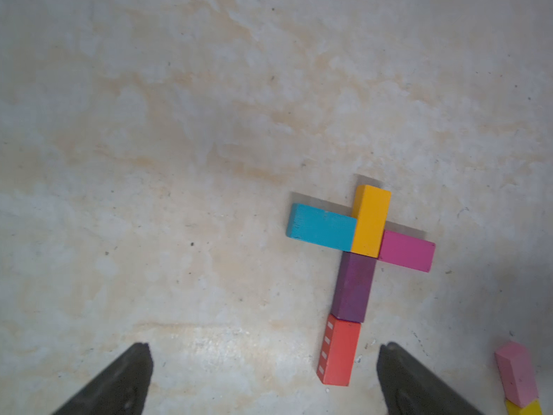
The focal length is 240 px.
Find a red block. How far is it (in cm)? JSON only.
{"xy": [342, 332], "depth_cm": 21.7}
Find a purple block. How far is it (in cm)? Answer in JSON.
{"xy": [356, 269], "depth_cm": 21.9}
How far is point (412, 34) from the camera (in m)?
0.236
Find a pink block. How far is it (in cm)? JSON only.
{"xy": [405, 251], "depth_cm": 22.7}
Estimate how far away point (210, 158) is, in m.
0.203
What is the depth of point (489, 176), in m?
0.260
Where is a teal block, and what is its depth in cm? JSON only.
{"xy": [316, 226], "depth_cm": 20.9}
